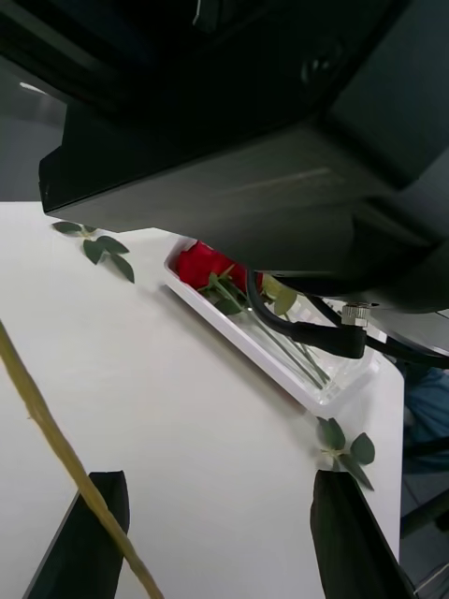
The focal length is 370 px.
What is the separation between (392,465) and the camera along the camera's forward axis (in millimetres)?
559

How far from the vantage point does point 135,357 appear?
17.93 inches

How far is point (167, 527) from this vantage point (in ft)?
1.035

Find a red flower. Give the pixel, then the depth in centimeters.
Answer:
(206, 265), 58.8 centimeters

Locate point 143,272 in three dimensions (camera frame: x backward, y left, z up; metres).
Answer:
(-0.619, 0.133, 0.045)

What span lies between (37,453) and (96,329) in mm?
177

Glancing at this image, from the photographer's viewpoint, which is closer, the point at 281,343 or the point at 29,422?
the point at 29,422

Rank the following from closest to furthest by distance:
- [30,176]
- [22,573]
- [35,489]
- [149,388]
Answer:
[22,573] < [35,489] < [149,388] < [30,176]

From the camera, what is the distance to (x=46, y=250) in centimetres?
52.9

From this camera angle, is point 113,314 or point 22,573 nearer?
point 22,573

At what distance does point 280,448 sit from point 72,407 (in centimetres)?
25.6

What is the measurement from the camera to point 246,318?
2.169 ft

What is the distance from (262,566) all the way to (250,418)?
169mm

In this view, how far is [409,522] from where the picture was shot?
37.69 inches

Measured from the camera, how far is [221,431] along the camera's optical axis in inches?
17.01

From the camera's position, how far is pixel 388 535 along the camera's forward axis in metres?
0.445

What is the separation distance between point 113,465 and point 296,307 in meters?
0.515

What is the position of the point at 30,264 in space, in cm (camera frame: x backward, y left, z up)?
(-48.8, 25.7, 4.7)
